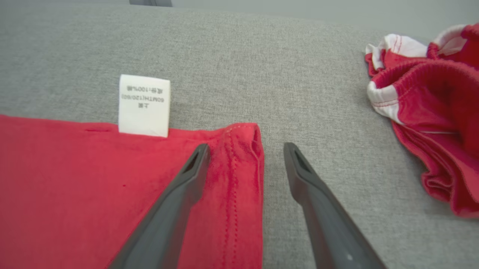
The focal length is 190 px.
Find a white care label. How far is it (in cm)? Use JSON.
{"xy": [143, 110], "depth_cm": 10.3}
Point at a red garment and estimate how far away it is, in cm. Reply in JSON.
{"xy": [87, 175], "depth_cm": 9.6}
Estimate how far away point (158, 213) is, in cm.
6.4
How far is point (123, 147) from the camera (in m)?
0.10
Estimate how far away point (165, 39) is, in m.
0.16
